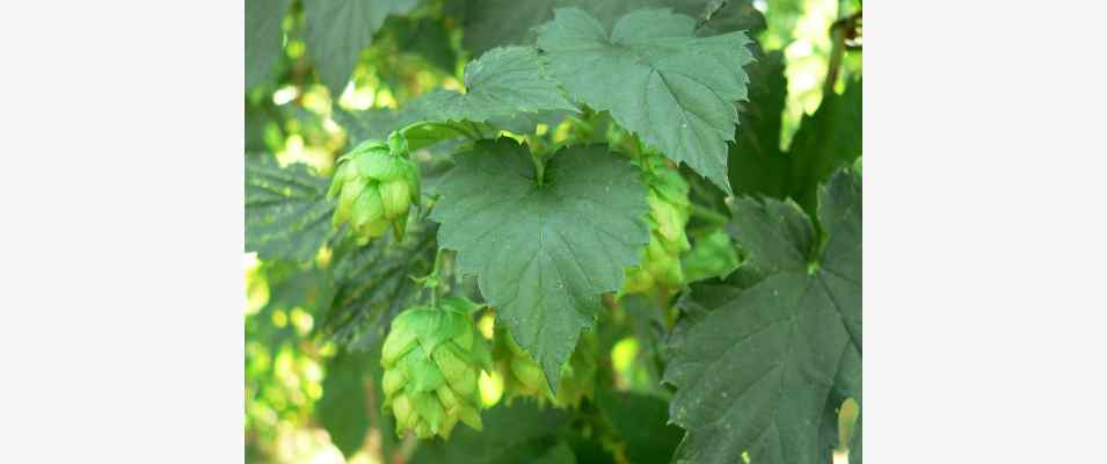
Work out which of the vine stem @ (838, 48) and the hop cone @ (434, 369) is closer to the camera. hop cone
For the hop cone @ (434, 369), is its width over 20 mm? yes
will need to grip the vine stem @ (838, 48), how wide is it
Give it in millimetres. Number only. 4
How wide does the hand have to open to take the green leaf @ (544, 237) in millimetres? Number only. 58
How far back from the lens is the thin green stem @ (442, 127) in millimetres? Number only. 553
